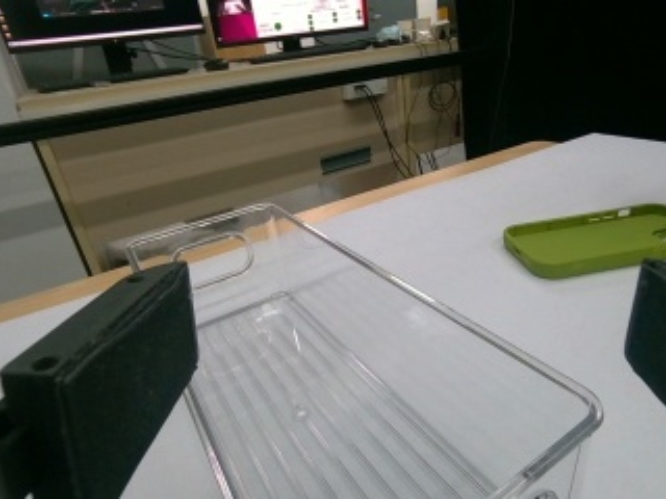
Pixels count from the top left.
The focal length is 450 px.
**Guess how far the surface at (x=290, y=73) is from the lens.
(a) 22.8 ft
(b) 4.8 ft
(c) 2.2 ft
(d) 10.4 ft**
(b)

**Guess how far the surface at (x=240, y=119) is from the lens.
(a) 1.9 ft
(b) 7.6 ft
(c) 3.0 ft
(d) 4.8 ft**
(d)

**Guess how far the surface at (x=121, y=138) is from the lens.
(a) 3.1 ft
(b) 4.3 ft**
(b)

